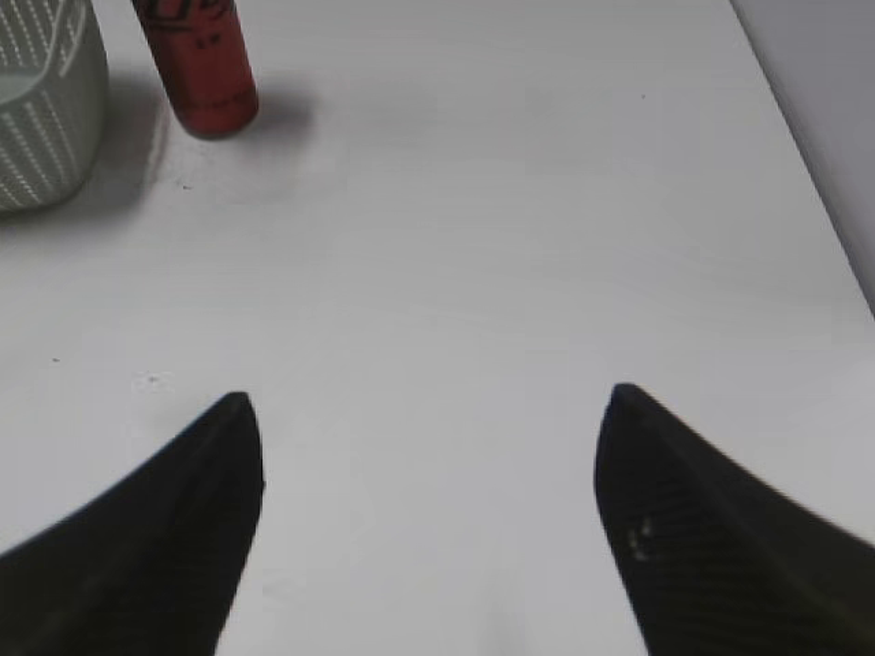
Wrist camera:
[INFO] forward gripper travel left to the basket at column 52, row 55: 31 centimeters
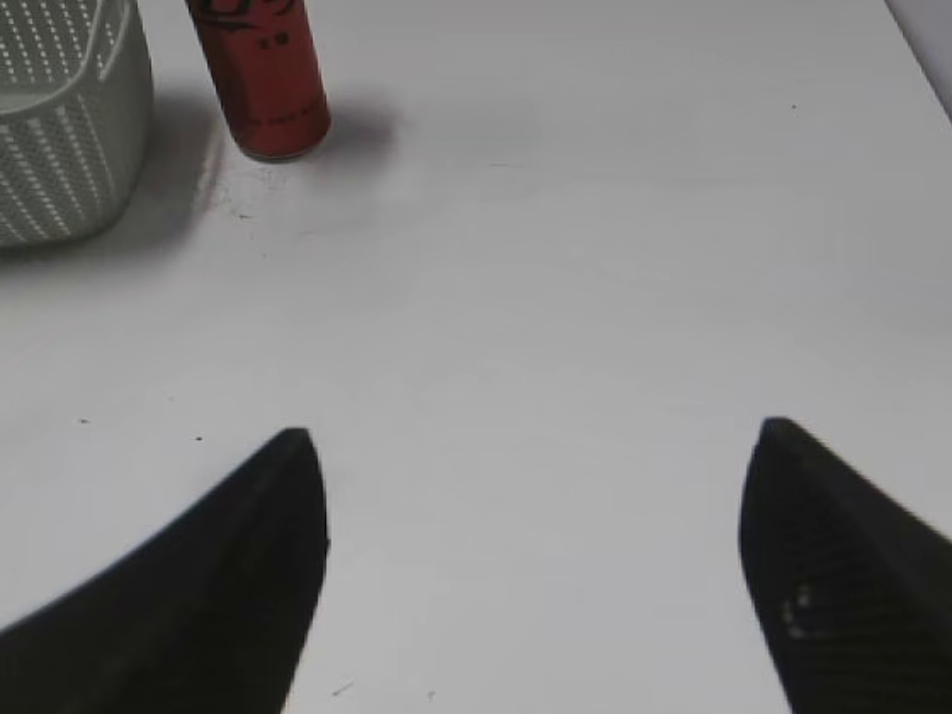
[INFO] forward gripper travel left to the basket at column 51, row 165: 31 centimeters
